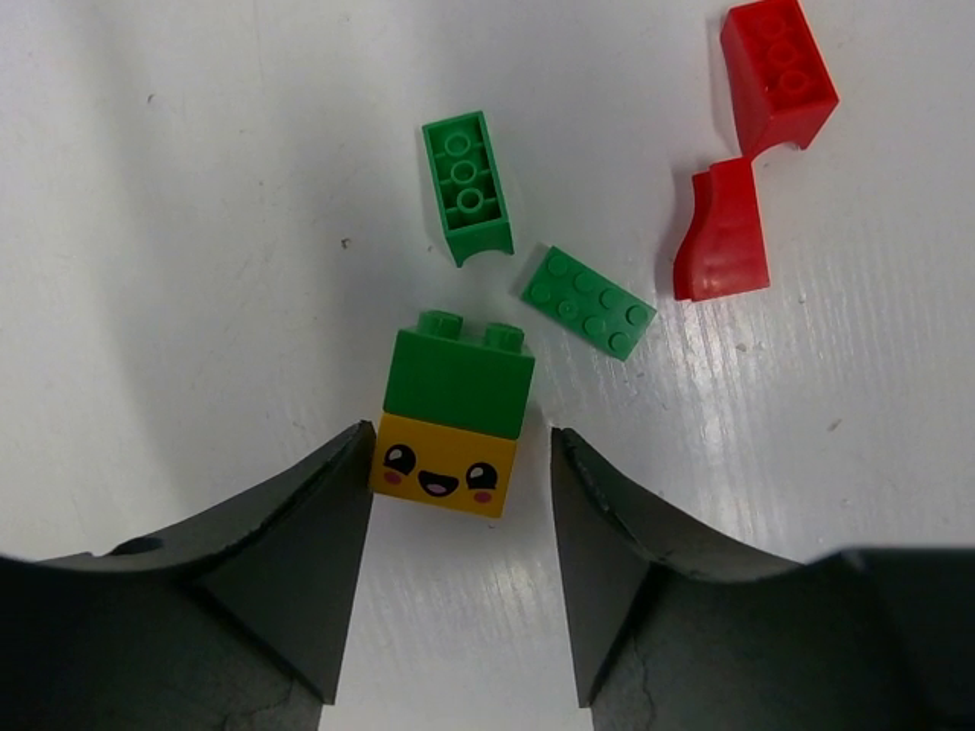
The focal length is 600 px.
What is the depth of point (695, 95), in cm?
15.1
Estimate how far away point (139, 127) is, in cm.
15.7
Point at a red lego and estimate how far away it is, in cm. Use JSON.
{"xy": [783, 95], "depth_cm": 13.7}
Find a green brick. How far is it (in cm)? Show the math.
Pixel: (459, 379)
Opposite edges: (394, 358), (529, 386)
Size in the image = sqrt((529 - 394)^2 + (386 - 358)^2) = 138 px
Real size ≈ 3.0 cm
Depth = focal length * real size / size in the image = 600 * 3.0 / 138 = 13.0 cm
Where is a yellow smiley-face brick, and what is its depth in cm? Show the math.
Pixel: (424, 463)
Opposite edges: (375, 452), (508, 480)
Size in the image = sqrt((508 - 375)^2 + (480 - 452)^2) = 136 px
Real size ≈ 3.0 cm
Depth = focal length * real size / size in the image = 600 * 3.0 / 136 = 13.2 cm
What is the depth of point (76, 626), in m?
0.047
